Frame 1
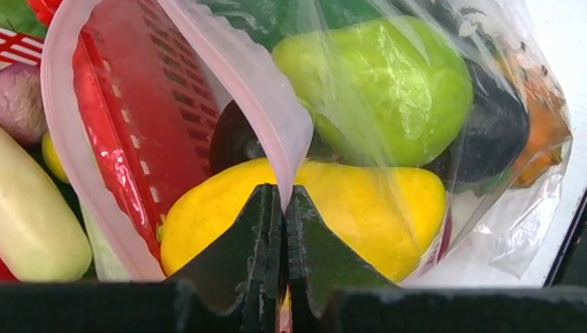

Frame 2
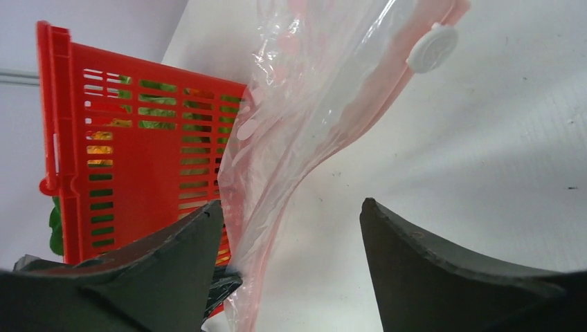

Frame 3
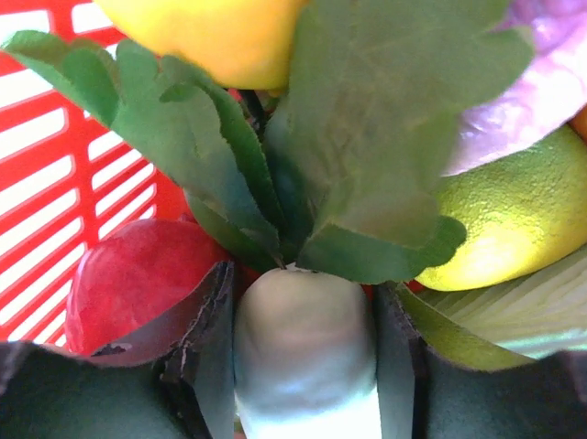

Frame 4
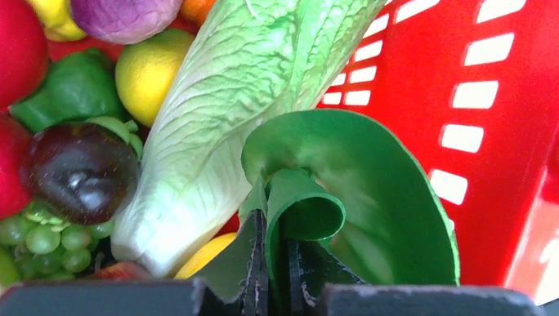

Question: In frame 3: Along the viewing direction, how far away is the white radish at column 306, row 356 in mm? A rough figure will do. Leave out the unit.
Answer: 99

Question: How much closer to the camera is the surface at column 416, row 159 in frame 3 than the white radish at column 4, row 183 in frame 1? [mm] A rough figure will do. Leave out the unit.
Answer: 296

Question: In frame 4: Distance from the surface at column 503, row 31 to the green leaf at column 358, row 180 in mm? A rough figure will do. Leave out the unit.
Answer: 68

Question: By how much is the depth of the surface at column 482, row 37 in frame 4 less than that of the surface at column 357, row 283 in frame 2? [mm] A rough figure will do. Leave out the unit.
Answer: 169

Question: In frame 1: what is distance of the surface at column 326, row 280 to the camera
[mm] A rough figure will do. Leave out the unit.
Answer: 80

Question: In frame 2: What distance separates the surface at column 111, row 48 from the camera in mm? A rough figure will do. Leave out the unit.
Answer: 744

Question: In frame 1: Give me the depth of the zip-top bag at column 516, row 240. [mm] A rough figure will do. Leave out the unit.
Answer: 387

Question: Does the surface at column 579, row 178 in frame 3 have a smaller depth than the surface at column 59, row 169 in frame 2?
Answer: yep

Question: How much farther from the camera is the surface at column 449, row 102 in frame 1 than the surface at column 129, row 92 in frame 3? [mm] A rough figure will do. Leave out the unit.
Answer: 117

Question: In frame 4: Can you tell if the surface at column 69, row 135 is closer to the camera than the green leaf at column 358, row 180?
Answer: nope

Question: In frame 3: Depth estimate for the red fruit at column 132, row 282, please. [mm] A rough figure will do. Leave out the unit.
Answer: 131

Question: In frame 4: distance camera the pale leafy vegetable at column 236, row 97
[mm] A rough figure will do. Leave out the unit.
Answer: 191

